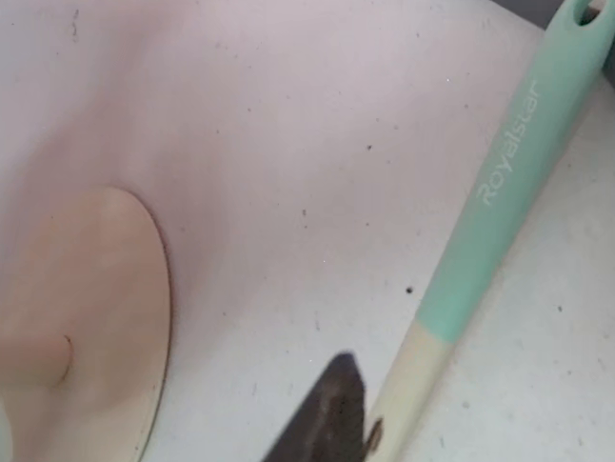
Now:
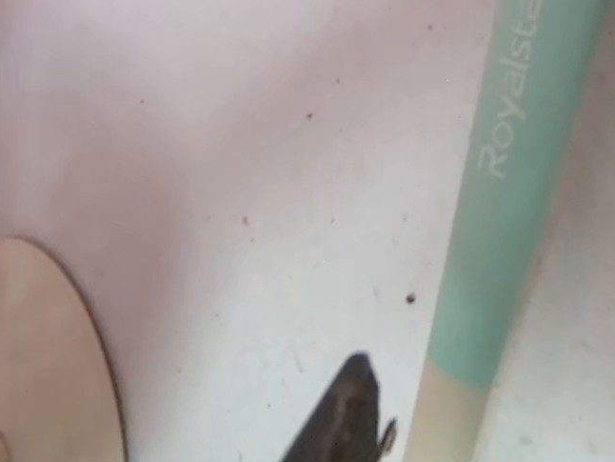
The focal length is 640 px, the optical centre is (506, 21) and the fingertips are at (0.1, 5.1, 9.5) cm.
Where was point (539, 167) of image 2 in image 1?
[513, 203]
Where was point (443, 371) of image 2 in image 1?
[427, 331]
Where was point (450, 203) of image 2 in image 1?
[450, 225]
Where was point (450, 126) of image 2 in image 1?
[464, 173]
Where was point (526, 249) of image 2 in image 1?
[495, 268]
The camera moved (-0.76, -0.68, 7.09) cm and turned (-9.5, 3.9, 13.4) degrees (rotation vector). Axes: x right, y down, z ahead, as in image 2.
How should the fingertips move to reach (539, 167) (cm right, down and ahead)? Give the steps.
In image 1: (513, 203)
Lens distortion: small, but non-square pixels can throw off triangulation
Depth ~ 11.8 cm
Right of the camera ~ 0.6 cm
Down from the camera ~ 2.5 cm
From the fingertips = (right, down, depth) - fingertips = (0.6, 2.5, 11.8) - (0.1, 5.1, 9.5) = (0.5, -2.6, 2.3) cm
Between the fingers? no
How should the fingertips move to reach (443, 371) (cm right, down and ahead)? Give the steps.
In image 1: (427, 331)
Lens distortion: small
Corrected for the turn = (427, 331) rotated by (9.5, -3.9, -13.4) degrees = (447, 225)
Disparity in y = 225 - 371 = -146 px
Pixels from centre = 225 - 21 = 204 px
Depth = (focal length * move down - pixels from centre * move ahead) / disparity = (640 * (-0.68) - 204 * 7.09) / (-146) = (-435.2 - 1446.36) / (-146) = -1881.56 / (-146) = 12.9 cm
Right of the camera ~ -1.3 cm
Down from the camera ~ 6.6 cm
From the fingertips = (right, down, depth) - fingertips = (-1.3, 6.6, 12.9) - (0.1, 5.1, 9.5) = (-1.4, 1.5, 3.4) cm
Between the fingers? no
